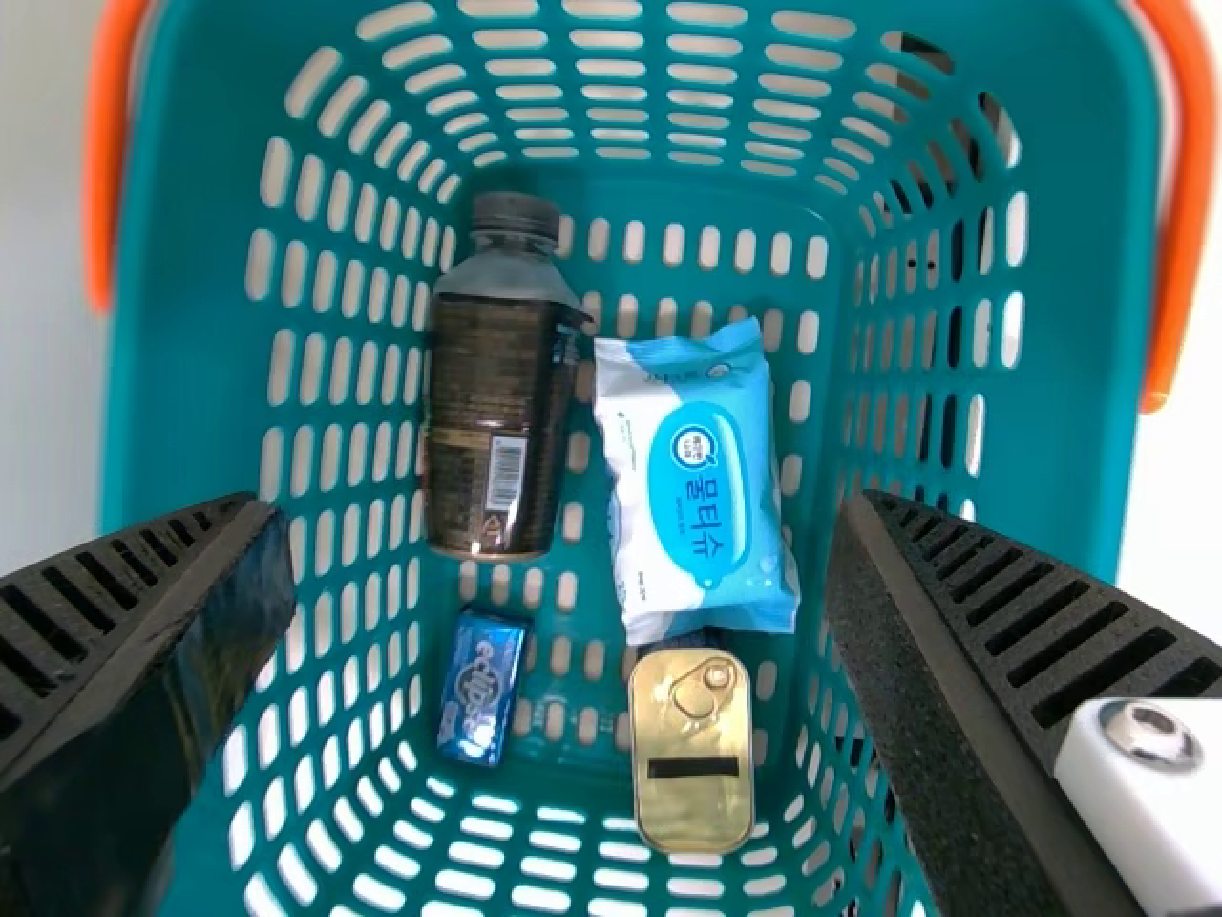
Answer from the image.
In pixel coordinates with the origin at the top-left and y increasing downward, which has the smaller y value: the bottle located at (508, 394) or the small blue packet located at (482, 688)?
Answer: The bottle
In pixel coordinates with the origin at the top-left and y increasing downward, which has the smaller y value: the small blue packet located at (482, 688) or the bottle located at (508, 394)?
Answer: The bottle
